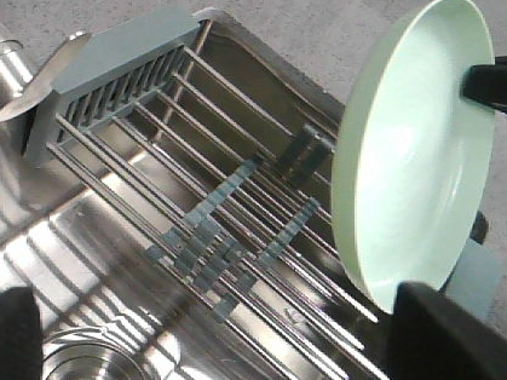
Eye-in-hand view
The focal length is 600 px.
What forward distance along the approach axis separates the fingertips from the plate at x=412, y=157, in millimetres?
259

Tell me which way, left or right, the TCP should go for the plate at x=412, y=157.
right

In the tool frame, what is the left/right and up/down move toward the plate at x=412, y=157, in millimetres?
right by 131, down by 61

